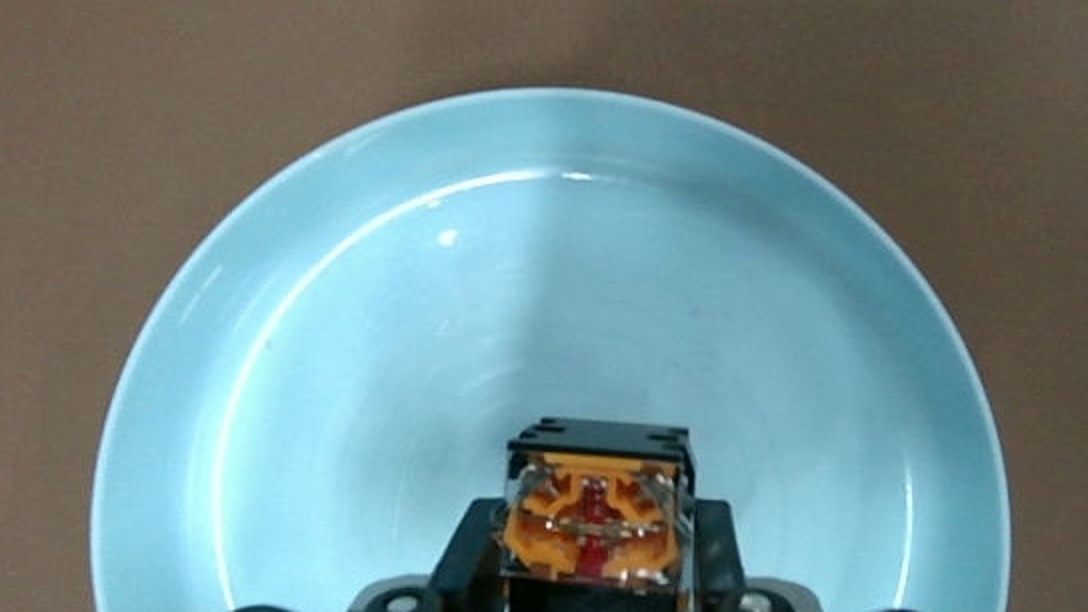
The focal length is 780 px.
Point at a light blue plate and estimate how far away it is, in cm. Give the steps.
Position in the image: (477, 267)
Edges: (119, 386), (973, 368)
Span in pixels = sqrt((973 - 119)^2 + (386 - 368)^2) = 854 px
True span: about 17.3 cm
Distance from the camera = focal length * true span / span in pixels = 780 * 17.3 / 854 = 15.8 cm
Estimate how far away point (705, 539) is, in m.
0.142
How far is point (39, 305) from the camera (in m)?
0.176
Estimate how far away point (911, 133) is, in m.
0.174
